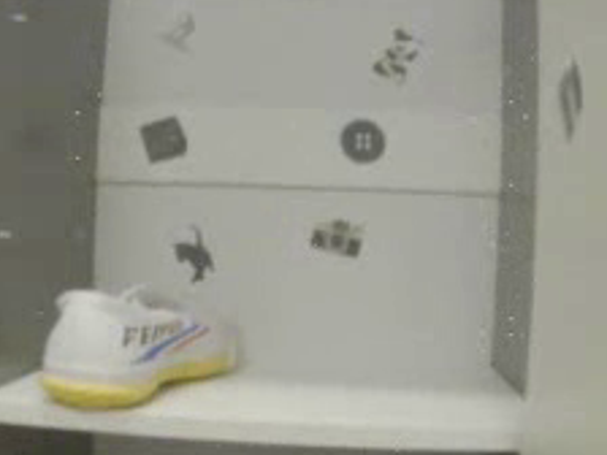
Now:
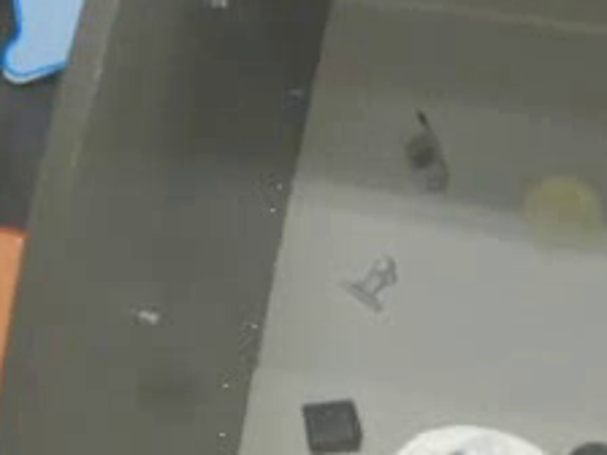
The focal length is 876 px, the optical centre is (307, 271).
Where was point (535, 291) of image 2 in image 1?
[296, 26]
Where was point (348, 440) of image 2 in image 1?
[177, 146]
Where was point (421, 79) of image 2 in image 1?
out of view
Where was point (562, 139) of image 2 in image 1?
out of view
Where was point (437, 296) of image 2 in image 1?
[225, 40]
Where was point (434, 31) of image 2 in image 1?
out of view
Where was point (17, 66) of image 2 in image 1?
out of view
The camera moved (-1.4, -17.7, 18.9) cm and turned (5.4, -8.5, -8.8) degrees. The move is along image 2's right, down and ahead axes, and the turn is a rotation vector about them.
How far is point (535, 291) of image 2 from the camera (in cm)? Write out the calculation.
Same point in image 1: (296, 26)
Lens distortion: too large to triangulate
Depth ~ 54.4 cm
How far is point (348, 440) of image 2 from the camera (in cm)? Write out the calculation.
Same point in image 1: (177, 146)
Lens distortion: too large to triangulate
Depth ~ 56.1 cm
